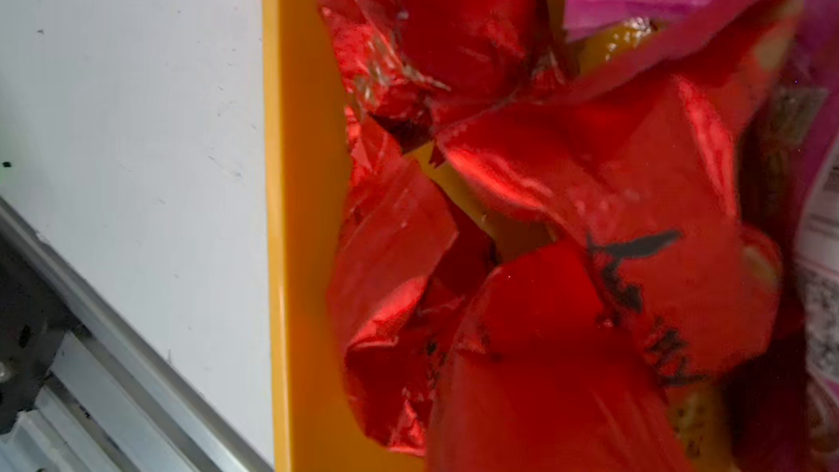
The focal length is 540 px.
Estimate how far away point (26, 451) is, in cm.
25.5
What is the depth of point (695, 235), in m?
0.082
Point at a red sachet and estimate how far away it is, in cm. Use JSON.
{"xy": [417, 259], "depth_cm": 11.2}
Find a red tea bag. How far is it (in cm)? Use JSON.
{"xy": [614, 159], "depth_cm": 8.2}
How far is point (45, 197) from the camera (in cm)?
25.8
